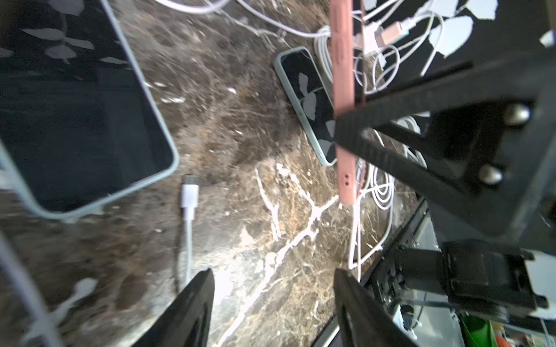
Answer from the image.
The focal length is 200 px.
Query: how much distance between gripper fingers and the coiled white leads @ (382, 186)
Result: 33.1 cm.
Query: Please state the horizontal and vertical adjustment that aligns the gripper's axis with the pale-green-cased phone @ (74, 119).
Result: Left: 11.3 cm and up: 6.1 cm.
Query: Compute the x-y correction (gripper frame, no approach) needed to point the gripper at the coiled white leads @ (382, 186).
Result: Right: 20.2 cm and down: 10.1 cm.
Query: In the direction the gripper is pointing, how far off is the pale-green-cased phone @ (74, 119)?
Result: 4.8 cm.
